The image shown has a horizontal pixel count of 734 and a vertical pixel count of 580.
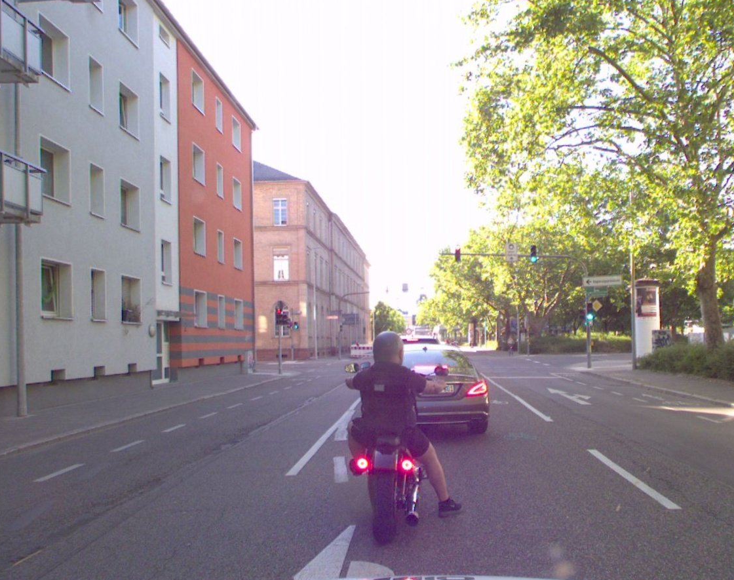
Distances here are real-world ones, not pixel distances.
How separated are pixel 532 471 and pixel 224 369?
22401 mm

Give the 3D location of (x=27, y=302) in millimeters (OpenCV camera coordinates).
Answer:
(-7245, 314, 14319)

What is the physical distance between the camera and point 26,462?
9.13 m

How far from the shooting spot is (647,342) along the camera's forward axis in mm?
30727

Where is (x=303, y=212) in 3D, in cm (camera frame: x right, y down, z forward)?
(-463, -575, 4975)

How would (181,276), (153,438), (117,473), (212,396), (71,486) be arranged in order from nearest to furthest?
(71,486)
(117,473)
(153,438)
(212,396)
(181,276)

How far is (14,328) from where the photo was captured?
13.8m

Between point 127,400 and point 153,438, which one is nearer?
point 153,438

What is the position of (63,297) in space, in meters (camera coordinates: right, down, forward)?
(-7.26, 0.22, 16.03)

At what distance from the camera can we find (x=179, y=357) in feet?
74.9

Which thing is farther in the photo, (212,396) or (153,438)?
(212,396)

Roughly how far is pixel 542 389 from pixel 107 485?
13.5 metres

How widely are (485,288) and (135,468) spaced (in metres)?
63.1

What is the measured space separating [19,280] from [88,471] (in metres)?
7.19

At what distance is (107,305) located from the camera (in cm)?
1773

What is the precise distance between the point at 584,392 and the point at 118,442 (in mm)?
11689

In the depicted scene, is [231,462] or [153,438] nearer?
[231,462]

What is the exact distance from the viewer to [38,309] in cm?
1469

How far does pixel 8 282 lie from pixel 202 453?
23.5 feet

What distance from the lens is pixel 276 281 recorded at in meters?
49.5

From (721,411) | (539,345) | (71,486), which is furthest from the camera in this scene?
(539,345)

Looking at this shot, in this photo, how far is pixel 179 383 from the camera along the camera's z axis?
23.0 m

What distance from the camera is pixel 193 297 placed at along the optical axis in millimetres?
24128
